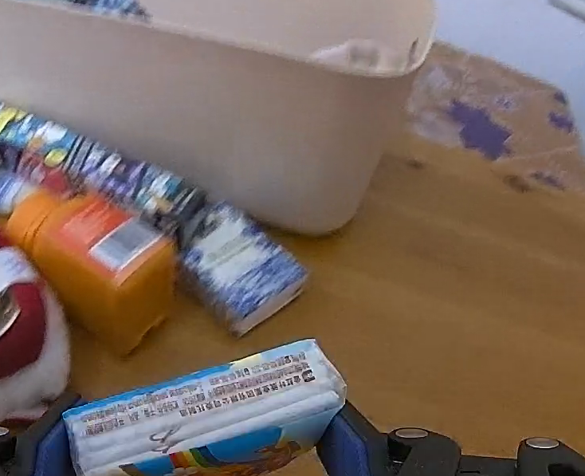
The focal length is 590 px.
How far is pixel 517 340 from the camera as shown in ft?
0.978

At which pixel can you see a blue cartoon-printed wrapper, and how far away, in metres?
(208, 418), 0.104 metres

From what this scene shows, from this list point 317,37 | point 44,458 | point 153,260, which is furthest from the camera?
point 317,37

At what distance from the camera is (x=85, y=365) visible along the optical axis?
248mm

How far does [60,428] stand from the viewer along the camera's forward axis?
10.0cm

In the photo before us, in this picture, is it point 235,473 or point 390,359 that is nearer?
point 235,473

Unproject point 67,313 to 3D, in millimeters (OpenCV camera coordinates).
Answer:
(-102, 34, 254)

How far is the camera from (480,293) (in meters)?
0.315

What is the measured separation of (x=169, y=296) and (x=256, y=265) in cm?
4.5

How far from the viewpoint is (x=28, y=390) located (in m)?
0.209

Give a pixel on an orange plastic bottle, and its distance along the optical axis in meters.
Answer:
(96,267), 0.234 meters

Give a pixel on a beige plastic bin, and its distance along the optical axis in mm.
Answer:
[208,92], 255 mm

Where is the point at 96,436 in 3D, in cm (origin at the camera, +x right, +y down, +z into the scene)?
(-3.5, 3.6, 9.9)

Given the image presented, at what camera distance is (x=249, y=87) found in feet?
0.822

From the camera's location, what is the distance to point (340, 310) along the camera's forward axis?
0.974ft

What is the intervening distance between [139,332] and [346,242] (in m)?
0.128

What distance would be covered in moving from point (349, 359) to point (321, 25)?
0.252m

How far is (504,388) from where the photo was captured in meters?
0.278

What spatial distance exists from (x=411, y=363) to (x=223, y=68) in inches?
6.43

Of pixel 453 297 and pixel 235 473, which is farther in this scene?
pixel 453 297
